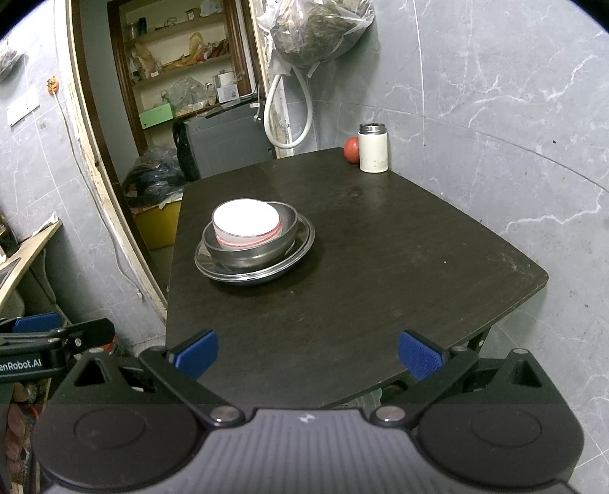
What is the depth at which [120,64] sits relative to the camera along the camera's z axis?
1.33 meters

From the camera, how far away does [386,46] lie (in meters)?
0.43

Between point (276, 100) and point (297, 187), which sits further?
point (276, 100)

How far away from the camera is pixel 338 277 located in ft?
1.13

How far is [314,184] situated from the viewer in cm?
59.2

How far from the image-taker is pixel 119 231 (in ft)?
3.12

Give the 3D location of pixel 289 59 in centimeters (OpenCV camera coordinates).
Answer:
(-5.2, -49.8, 56.3)

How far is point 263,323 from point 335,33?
57.4cm

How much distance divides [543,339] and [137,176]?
217.1cm

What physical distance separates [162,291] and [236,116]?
924 mm

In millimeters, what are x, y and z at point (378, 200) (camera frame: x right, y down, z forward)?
(126, -112, 498)

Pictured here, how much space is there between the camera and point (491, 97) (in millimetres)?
279

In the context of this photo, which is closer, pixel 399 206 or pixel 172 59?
pixel 399 206

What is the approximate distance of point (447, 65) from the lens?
12.73 inches

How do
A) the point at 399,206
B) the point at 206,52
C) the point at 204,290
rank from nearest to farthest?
the point at 204,290
the point at 399,206
the point at 206,52

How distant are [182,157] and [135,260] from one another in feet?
3.03

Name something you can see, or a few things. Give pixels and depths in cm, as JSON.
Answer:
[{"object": "steel plate", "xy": [305, 243], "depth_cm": 36.1}, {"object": "red ball", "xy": [351, 149], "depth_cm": 63.3}, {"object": "steel bowl", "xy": [287, 232], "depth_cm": 34.4}]

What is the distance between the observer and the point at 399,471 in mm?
37
